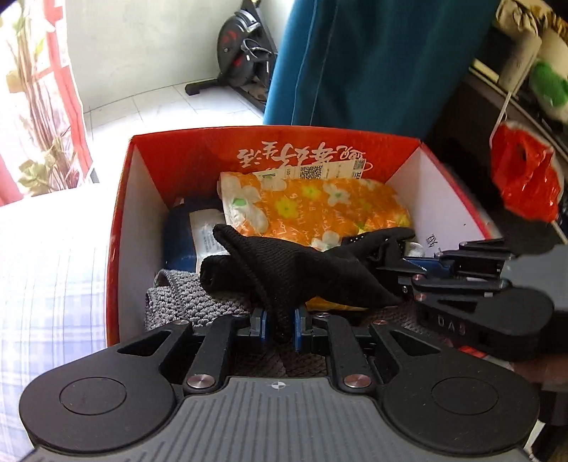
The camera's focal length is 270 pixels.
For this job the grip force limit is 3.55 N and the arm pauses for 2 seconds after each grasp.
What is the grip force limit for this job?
The grip force limit is 3.55 N.
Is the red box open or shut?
The red box is open.
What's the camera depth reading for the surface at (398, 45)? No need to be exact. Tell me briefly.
Roughly 27 cm from the viewpoint.
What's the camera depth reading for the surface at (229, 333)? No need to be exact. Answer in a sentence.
I'd estimate 9 cm.
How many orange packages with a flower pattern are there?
There is one orange package with a flower pattern.
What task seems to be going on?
Moving a black cloth item into or out of a box
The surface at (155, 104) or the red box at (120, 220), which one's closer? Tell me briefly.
The red box at (120, 220), by the look of it.
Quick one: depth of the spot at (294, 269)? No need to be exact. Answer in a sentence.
That's 14 cm.
